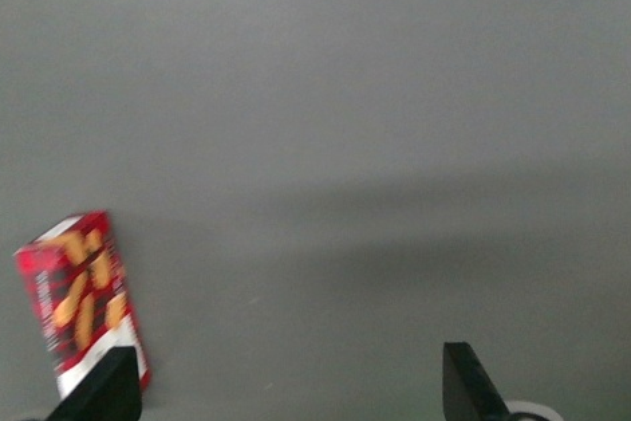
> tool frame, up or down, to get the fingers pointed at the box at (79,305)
Down.
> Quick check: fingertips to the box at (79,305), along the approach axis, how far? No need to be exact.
328 mm.
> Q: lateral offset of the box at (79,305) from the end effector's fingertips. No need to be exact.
226 mm left.
